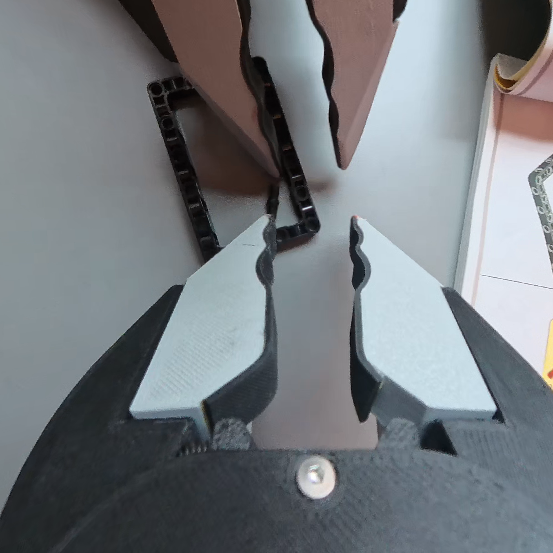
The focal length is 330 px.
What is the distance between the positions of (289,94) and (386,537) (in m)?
0.169

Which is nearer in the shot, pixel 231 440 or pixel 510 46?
pixel 231 440

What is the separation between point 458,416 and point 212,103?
4.79 inches

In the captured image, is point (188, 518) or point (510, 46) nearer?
point (188, 518)

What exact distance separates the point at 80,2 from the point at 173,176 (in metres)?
0.091

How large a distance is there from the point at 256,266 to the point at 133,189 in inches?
3.52

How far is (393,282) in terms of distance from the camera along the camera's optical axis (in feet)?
0.305

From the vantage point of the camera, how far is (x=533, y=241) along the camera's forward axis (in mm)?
157

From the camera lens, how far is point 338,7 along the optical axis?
0.090 m

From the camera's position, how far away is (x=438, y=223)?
161 mm

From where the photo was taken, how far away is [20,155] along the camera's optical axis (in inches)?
6.21

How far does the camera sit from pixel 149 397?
71mm

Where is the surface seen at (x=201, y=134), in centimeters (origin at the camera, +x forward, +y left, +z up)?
(15.8, 3.5, 6.9)

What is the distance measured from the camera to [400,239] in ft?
0.527

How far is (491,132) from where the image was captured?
153mm

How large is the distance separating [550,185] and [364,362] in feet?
0.544

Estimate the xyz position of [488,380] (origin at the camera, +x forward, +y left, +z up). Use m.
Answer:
(0.066, -0.045, -0.022)

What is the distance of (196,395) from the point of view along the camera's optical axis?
0.228ft

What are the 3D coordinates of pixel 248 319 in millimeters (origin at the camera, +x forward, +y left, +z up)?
(86, 6, -10)

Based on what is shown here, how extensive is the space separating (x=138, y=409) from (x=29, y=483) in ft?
0.056
